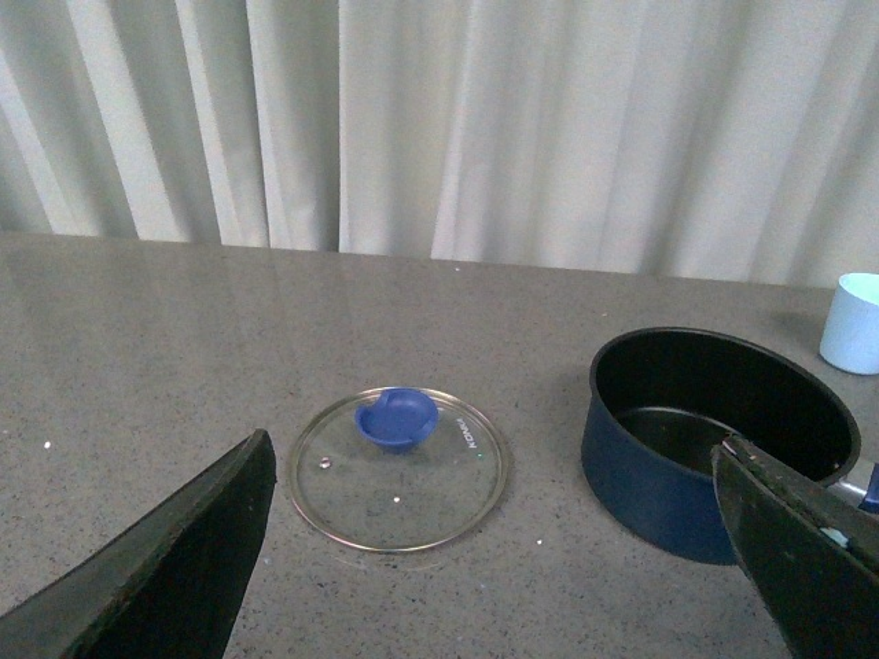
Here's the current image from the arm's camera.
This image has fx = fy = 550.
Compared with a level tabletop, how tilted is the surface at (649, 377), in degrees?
90°
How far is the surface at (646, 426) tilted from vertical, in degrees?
85°
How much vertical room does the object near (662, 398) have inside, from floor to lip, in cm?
8.1cm
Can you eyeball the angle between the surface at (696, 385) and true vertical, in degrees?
2°
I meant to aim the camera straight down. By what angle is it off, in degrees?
59°
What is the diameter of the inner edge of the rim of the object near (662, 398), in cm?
15.4cm
